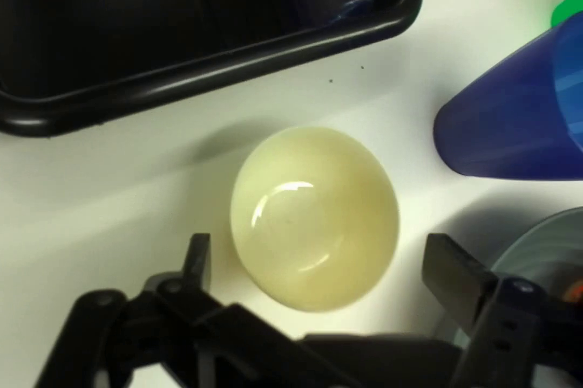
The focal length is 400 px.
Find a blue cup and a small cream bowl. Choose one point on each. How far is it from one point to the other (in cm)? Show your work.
Blue cup: at (502, 118), depth ≈ 19.2 cm
Small cream bowl: at (316, 215), depth ≈ 20.8 cm
Difference in the image plane ≈ 9.9 cm
Depth difference = 20.8 - 19.2 = 1.6 cm
Total distance = √(difference in the image plane² + depth difference²) = √(9.9² + 1.6²) = 10.0 cm
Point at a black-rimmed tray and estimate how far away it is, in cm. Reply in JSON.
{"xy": [215, 70], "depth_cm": 17.7}
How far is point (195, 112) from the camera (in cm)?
20.2
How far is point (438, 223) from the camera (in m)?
0.24
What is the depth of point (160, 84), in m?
0.17
